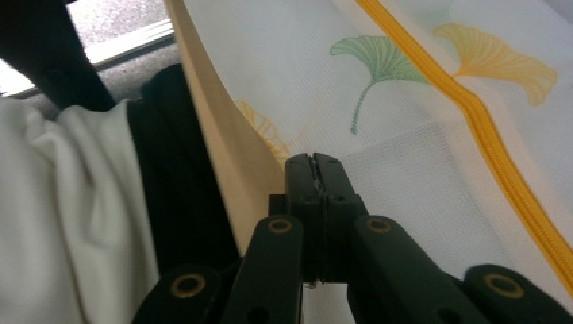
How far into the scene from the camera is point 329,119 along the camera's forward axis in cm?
14.0

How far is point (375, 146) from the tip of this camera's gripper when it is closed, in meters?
0.038

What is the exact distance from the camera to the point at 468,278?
5.6 centimetres

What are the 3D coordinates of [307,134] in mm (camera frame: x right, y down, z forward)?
(10, -13, 138)

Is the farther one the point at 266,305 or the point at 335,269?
the point at 335,269

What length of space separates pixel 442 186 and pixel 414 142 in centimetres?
2.3

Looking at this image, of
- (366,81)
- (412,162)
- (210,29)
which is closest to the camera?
(412,162)

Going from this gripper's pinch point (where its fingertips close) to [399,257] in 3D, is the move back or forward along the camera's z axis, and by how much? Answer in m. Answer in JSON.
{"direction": "back", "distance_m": 0.053}

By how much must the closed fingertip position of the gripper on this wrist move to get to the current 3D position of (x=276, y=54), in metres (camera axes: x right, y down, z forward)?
(-0.014, -0.065, 0.046)

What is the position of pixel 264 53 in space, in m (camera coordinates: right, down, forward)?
(-0.012, -0.060, 0.161)

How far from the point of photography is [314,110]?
0.470ft

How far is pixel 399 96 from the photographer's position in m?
0.145

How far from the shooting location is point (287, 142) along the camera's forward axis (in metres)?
0.138

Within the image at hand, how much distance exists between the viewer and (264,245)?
63 millimetres

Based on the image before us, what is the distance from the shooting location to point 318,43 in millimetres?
155

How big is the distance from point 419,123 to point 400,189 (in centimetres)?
3.3

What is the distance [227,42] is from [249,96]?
0.040 m

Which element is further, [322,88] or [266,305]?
[322,88]

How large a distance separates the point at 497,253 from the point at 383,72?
98mm

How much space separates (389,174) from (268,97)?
7.1cm

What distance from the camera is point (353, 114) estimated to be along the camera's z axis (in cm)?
14.0

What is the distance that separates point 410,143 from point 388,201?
0.028 meters

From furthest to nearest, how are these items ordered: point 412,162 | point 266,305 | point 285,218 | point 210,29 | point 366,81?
point 210,29 > point 366,81 > point 412,162 > point 285,218 > point 266,305

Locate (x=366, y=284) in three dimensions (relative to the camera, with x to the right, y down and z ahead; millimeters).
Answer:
(18, 27, 65)

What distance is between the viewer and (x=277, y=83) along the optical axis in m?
0.153

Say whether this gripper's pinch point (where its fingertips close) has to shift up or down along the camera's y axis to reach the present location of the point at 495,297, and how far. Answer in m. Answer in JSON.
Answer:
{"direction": "down", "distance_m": 0.018}

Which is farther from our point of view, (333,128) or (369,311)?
(333,128)
